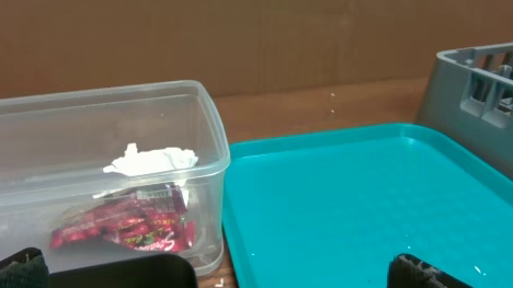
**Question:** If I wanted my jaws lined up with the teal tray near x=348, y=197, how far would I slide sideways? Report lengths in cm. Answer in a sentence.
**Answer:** With respect to the gripper tips, the lateral displacement of the teal tray near x=348, y=197 is 13.6 cm right.

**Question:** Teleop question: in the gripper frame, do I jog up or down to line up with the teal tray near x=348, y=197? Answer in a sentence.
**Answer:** In the gripper's frame, the vertical direction toward the teal tray near x=348, y=197 is down.

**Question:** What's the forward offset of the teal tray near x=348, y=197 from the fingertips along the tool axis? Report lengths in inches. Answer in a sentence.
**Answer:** Ignoring sideways offset, the teal tray near x=348, y=197 is ahead of the fingertips along the tool axis by 9.5 in.

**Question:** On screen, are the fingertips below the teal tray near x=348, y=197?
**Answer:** Yes.

